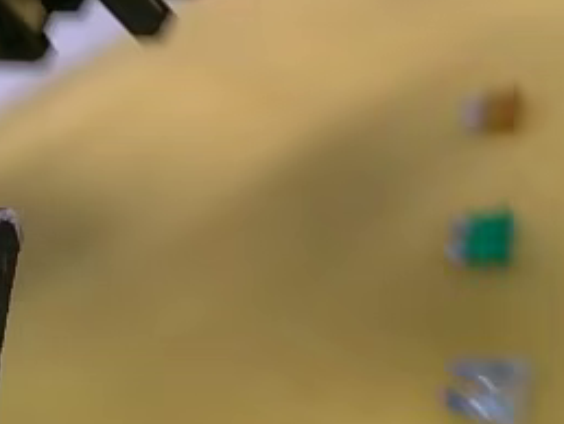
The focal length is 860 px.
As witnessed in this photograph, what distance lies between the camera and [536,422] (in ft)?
0.628

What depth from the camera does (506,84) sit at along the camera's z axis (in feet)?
0.956

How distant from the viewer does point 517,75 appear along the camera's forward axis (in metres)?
0.293

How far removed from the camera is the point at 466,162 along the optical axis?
266mm
